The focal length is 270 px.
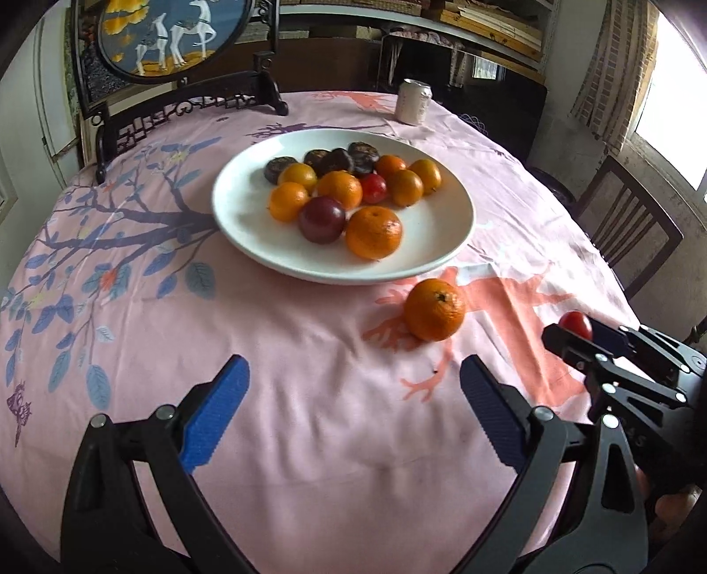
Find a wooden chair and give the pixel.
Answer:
(628,225)

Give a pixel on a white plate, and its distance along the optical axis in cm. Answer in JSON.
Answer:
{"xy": [248, 252], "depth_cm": 17.5}

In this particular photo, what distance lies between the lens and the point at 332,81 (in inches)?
36.81

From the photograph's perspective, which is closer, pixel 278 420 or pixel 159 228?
pixel 278 420

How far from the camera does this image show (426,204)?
0.278 m

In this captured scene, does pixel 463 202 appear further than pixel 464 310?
Yes

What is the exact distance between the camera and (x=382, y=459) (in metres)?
0.134

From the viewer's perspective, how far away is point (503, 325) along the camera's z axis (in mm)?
199

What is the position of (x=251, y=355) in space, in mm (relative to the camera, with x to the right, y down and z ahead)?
(-68, 50, 166)

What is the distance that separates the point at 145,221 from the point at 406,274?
0.917ft

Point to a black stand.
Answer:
[177,53]

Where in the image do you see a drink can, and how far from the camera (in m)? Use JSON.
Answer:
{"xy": [414, 102], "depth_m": 0.424}

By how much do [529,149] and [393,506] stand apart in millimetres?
1717

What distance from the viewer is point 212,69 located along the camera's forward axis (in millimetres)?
780

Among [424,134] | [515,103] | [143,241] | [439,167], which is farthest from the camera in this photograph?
[515,103]

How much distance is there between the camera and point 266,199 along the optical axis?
25.4 centimetres

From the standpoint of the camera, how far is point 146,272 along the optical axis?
19.3 centimetres

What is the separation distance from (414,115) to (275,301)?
1.486 feet

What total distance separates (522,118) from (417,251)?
147.1cm

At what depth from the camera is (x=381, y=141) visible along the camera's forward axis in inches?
12.65

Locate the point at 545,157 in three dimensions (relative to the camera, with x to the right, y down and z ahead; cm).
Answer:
(111.6, -71.2, 116.7)
